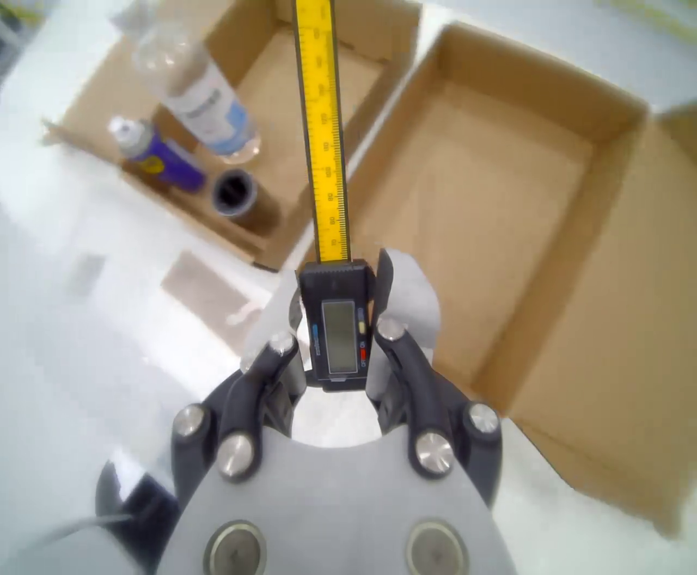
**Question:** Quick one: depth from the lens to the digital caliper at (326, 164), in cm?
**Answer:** 10.2

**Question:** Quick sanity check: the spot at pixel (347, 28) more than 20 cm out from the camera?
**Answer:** yes

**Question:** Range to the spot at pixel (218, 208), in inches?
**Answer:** 10.0

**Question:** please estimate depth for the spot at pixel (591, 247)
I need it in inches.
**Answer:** 8.2

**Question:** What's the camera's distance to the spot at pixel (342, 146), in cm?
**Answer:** 10.1

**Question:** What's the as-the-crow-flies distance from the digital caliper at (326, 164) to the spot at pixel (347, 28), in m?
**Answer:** 0.333

